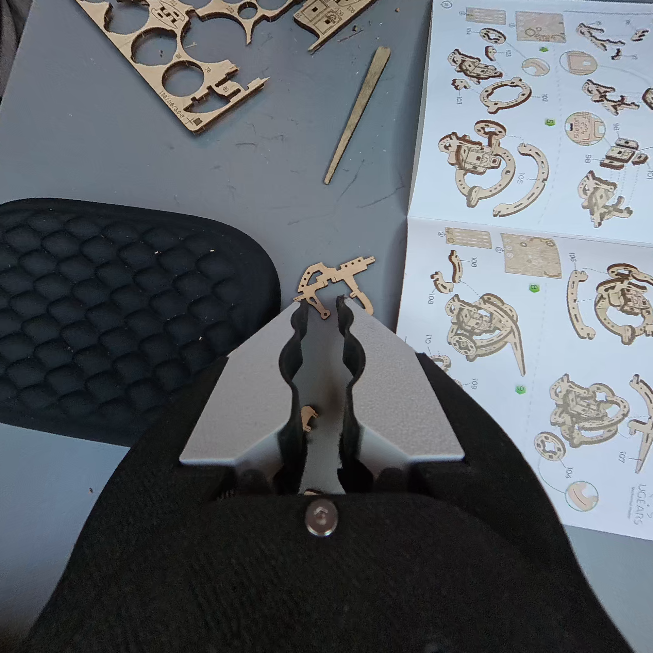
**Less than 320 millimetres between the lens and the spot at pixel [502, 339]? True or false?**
True.

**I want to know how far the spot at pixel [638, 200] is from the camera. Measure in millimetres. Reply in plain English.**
The distance from the camera to the spot at pixel [638, 200] is 141 millimetres.

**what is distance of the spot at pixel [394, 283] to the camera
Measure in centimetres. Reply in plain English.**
The spot at pixel [394, 283] is at a depth of 15.5 centimetres.

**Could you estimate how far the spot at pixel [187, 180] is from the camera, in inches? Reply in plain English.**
The z-distance from the camera to the spot at pixel [187, 180] is 6.6 inches.

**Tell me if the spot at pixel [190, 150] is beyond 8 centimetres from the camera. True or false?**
True.

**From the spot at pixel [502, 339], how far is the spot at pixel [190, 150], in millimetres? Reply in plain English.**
Going straight from the spot at pixel [502, 339] to the spot at pixel [190, 150] covers 212 millimetres.

